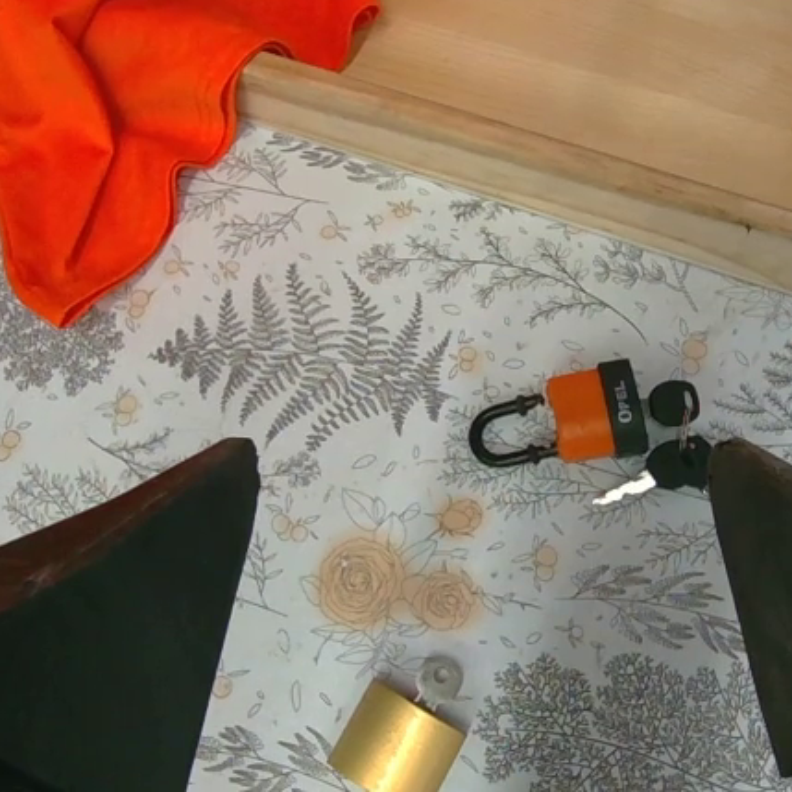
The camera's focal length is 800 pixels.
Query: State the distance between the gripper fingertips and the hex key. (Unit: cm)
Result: No hex key visible
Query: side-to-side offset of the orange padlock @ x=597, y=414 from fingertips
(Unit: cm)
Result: 5.3 cm to the right
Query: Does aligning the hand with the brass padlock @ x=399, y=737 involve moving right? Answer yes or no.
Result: No
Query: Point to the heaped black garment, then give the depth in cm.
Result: Not in the image
